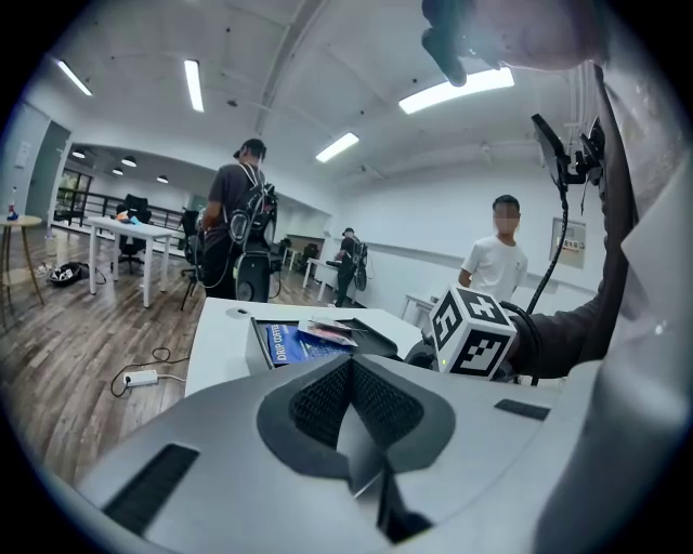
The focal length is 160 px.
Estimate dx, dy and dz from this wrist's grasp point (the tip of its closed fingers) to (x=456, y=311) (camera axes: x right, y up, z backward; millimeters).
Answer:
(100, 17, -34)

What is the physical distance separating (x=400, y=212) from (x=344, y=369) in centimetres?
327.9

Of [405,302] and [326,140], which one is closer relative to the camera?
[405,302]

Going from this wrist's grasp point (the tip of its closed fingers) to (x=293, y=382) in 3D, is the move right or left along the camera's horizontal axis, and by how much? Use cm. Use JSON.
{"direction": "left", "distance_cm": 3.4}

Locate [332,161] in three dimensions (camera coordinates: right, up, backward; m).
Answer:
(-0.371, 2.749, -3.513)

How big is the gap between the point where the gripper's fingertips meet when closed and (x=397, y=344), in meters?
0.451

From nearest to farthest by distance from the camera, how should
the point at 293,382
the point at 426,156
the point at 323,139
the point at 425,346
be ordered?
the point at 293,382 → the point at 425,346 → the point at 426,156 → the point at 323,139

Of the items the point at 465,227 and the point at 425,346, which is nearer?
the point at 425,346

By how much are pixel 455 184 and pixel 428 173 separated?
60.9 centimetres

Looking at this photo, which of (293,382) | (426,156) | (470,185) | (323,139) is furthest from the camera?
(323,139)

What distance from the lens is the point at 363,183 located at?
3887 millimetres

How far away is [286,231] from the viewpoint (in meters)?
5.434

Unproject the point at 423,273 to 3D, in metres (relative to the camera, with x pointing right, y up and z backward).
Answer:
(1.232, 0.019, -2.523)

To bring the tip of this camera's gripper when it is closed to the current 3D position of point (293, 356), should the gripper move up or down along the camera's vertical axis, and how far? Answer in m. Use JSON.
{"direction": "down", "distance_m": 0.051}

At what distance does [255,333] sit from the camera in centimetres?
20.7

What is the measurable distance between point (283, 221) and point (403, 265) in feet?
14.267

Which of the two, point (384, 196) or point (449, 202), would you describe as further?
point (384, 196)

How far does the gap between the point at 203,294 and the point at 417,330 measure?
2516 millimetres

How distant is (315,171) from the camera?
3904mm

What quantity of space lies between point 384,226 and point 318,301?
200.6 cm

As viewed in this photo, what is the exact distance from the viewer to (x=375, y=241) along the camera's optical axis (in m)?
3.372

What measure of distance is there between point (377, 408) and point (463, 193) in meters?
2.963

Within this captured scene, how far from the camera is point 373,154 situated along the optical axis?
113.47 inches

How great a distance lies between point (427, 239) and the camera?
2.500 meters

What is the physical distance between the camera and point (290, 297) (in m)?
2.910

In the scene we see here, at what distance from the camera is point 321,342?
0.243m

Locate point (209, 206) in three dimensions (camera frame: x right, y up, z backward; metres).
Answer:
(-0.772, 0.381, -0.710)
